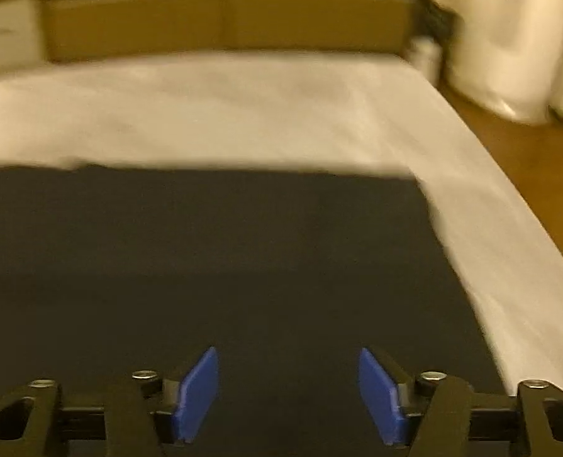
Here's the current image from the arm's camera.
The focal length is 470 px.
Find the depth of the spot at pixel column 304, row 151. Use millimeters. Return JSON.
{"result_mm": 382}
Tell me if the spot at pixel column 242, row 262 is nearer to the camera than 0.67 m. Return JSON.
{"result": true}
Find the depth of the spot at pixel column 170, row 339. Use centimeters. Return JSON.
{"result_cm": 23.5}
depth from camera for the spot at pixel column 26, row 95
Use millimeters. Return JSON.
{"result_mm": 470}
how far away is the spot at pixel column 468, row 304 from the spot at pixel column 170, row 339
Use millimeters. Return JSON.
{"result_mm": 172}
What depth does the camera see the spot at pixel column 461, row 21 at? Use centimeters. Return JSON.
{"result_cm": 145.6}
